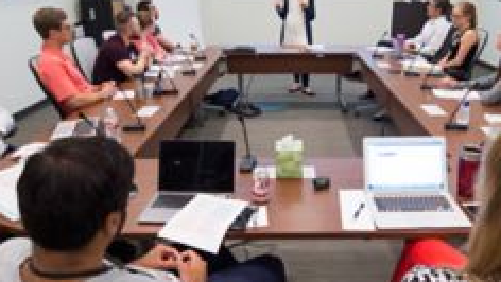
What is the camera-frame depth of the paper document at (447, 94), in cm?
336.9
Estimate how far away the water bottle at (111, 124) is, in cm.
248.6
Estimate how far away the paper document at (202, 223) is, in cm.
156.8
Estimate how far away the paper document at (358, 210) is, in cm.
166.3
